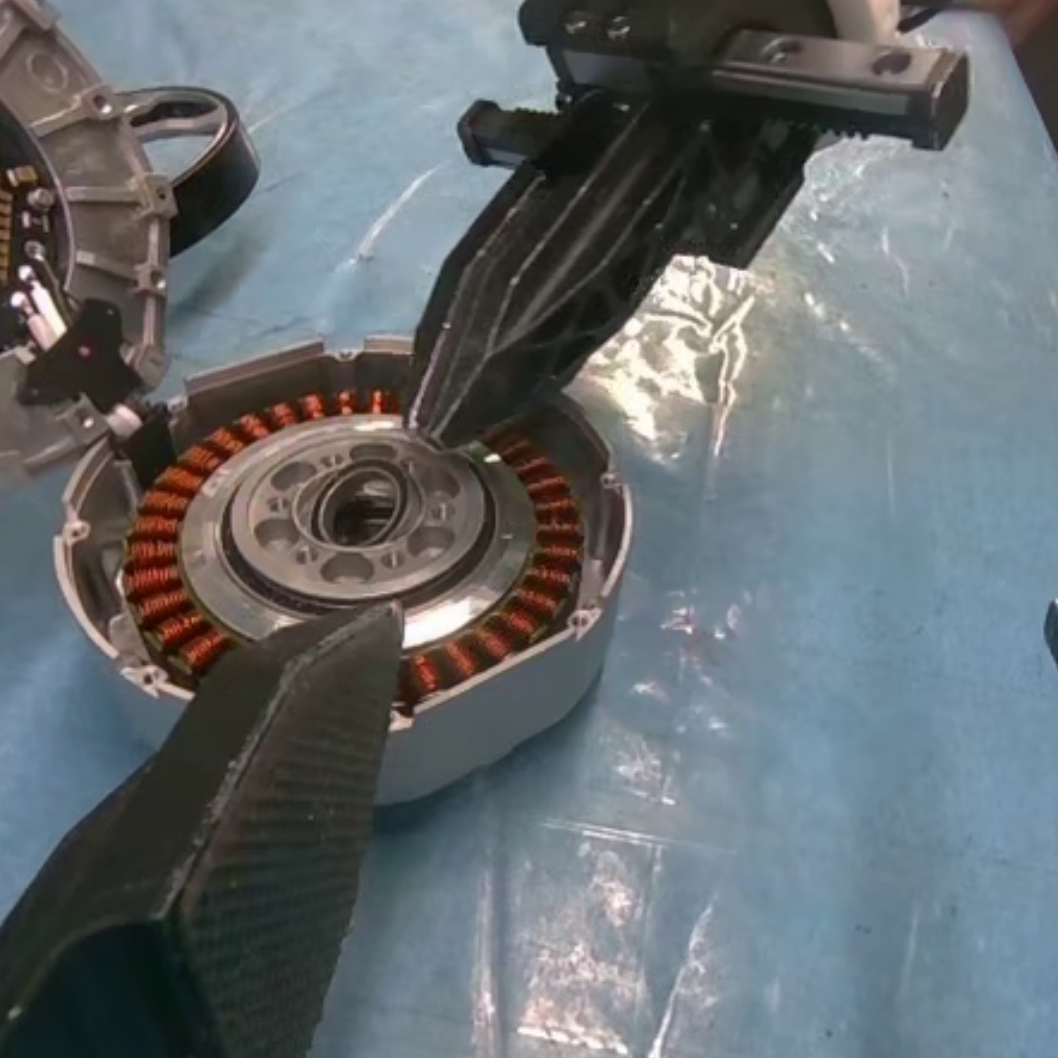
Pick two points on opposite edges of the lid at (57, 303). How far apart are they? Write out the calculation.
Actual size: about 6.3 cm
Opposite edges: (57, 27), (57, 460)
Size in the image = 460 - 27 = 433 px
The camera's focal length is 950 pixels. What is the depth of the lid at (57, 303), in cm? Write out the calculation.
Distance = focal length * actual size / size in the image = 950 * 6.3 / 433 = 13.8 cm
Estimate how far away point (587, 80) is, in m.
0.162
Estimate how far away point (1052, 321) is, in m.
0.292
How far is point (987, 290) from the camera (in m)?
0.300
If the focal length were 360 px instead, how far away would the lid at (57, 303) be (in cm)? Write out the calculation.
Distance = focal length * actual size / size in the image = 360 * 6.3 / 433 = 5.2 cm
